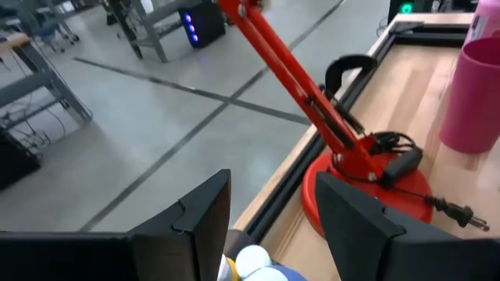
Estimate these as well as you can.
Q1. After a quarter turn to the right, which edge would the red cup be closer to, the top or bottom? Answer in JSON.
A1. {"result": "bottom"}

Q2. If you pull the red cup toward the centre of the photo, on which side of it are you, left or right? Answer in JSON.
A2. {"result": "left"}

Q3. Which word, left or right, makes 'the pink paint bottle at pixel (485, 26) is not to the ___ of the gripper' false from the camera's view? Answer in JSON.
A3. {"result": "right"}

